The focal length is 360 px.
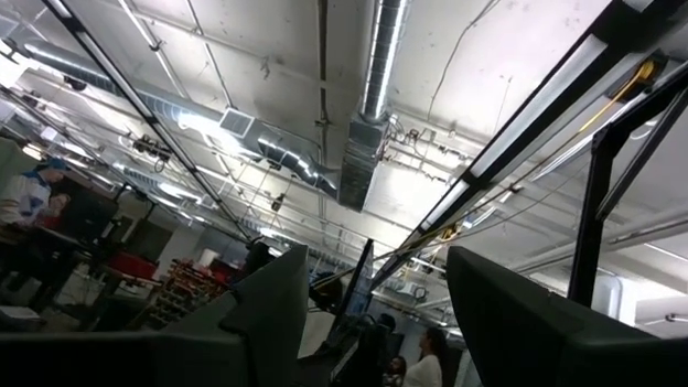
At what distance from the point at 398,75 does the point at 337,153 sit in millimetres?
1567

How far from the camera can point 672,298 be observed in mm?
3533

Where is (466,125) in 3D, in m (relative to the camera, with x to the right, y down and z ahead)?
(1.013, -0.562, 2.932)

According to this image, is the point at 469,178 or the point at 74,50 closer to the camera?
the point at 469,178

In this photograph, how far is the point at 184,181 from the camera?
5794 mm

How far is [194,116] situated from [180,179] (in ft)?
7.015

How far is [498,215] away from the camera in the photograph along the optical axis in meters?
3.841

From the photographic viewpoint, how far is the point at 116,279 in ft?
14.240

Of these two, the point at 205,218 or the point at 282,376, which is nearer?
the point at 282,376

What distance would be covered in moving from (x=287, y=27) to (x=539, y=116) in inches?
79.68

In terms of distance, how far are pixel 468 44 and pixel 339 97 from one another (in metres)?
1.332

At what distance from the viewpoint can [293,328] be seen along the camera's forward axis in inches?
3.46

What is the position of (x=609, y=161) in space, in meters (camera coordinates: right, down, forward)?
(0.608, -0.073, 0.805)

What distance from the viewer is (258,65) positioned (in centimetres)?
331.4

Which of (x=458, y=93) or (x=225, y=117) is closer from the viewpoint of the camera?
(x=458, y=93)

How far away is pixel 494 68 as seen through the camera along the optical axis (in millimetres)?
2359

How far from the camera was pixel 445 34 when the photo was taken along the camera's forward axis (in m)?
2.281
